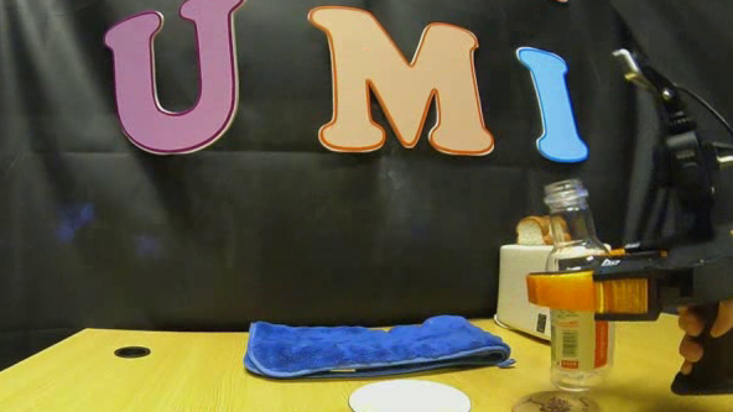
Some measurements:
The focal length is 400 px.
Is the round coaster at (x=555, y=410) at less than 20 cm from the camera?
no
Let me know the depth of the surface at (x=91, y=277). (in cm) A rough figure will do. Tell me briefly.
The camera is separated from the surface at (x=91, y=277) by 54 cm.
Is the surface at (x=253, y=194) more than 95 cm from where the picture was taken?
no
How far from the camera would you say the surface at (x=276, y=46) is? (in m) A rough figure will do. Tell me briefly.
Measured from the camera, the surface at (x=276, y=46) is 0.63 m away.
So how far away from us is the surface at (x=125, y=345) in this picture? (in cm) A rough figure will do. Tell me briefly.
Relative to the camera, the surface at (x=125, y=345) sits at a depth of 48 cm.
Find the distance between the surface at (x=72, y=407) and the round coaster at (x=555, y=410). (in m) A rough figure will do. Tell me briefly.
The Euclidean distance from the surface at (x=72, y=407) to the round coaster at (x=555, y=410) measures 0.46 m.
